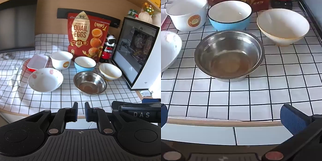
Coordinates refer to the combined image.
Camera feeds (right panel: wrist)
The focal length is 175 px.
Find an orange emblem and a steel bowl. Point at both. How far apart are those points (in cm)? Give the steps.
Orange emblem: at (194, 21), depth ≈ 55.2 cm
Steel bowl: at (229, 56), depth ≈ 47.8 cm
Gap in the image plane ≈ 16.3 cm
Depth gap = 55.2 - 47.8 = 7.4 cm
Total distance = √(gap in the image plane² + depth gap²) = √(16.3² + 7.4²) = 17.9 cm
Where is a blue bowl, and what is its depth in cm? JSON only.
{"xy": [229, 15], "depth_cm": 56.3}
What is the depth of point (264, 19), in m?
0.495
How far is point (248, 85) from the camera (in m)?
0.413
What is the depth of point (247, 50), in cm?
46.3
